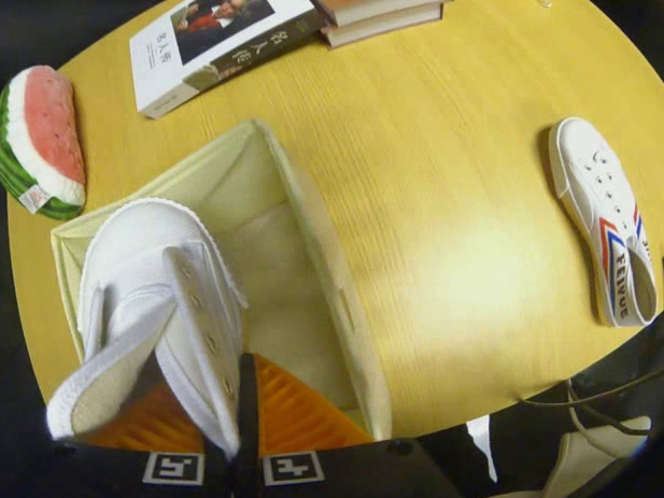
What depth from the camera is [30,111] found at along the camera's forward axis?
1.029 feet

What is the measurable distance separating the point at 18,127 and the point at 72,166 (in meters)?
0.107

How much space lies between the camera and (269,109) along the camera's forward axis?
1.245 feet

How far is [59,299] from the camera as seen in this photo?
17.32 inches

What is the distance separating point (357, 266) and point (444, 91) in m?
0.242

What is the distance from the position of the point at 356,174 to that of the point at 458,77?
18.6 cm

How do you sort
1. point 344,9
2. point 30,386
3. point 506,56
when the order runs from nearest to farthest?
point 344,9
point 506,56
point 30,386

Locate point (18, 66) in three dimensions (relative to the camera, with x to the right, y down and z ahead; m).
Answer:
(-0.604, -0.431, 0.404)

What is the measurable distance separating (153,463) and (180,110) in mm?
460

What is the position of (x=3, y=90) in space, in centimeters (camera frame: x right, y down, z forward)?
(-47.8, -27.7, 30.5)

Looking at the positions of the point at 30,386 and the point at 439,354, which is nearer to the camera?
the point at 439,354

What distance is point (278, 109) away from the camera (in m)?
0.378

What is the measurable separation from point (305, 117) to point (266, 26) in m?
0.131

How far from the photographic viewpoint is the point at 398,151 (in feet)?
1.168

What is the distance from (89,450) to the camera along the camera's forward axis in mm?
55

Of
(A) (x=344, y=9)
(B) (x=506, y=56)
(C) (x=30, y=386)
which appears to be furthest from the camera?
(C) (x=30, y=386)

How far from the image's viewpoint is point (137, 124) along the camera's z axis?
410 millimetres

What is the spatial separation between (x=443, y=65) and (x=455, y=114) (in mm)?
76

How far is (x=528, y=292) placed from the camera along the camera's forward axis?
12.95 inches

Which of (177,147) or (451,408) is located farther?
(177,147)

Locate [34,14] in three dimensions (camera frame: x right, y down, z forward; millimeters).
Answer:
(-500, -499, 322)

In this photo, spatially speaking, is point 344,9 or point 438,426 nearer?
point 344,9

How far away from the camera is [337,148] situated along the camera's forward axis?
0.366 meters
